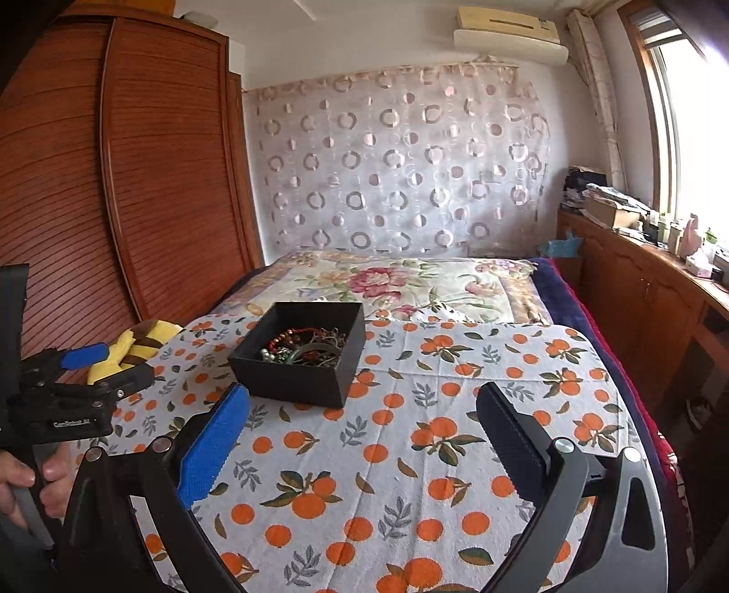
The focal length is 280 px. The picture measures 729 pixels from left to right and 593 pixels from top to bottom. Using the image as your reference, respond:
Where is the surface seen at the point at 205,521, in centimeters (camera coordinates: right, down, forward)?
(-13.4, 18.1, 15.7)

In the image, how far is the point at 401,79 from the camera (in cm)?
152.9

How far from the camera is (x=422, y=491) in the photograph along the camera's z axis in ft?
0.608

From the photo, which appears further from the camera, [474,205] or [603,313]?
[474,205]

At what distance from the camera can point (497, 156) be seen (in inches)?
64.86

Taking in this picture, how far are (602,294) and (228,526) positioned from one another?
1.853 m

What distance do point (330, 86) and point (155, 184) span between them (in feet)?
5.261

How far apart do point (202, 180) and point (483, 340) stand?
4.111 ft

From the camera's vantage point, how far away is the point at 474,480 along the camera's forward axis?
0.606ft

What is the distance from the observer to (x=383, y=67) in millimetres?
1507

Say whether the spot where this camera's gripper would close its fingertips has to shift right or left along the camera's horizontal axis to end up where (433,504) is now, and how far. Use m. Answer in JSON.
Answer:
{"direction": "right", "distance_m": 0.053}

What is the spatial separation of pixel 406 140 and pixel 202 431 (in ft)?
7.009

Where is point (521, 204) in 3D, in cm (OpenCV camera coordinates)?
(118.2, -76.7, 175.3)

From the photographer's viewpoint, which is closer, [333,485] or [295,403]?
[333,485]

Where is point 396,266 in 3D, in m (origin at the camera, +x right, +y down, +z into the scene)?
(0.161, -0.203, 1.364)

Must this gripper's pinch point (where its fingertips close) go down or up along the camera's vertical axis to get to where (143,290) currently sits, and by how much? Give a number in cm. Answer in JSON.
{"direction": "up", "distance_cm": 9.6}

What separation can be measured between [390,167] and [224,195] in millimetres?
1232

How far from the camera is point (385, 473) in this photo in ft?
0.672

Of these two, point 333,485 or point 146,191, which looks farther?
point 146,191

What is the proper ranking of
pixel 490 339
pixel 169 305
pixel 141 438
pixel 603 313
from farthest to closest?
pixel 603 313, pixel 169 305, pixel 490 339, pixel 141 438

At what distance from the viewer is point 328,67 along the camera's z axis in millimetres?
1567

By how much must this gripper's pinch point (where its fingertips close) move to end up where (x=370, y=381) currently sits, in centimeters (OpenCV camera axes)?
(0.7, 4.6, 17.9)

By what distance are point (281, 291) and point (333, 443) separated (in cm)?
98.4

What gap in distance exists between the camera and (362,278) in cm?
128.1

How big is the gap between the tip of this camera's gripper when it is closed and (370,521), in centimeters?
13.0

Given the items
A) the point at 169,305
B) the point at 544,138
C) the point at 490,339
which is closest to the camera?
the point at 490,339

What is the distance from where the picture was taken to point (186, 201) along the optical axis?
0.937 metres
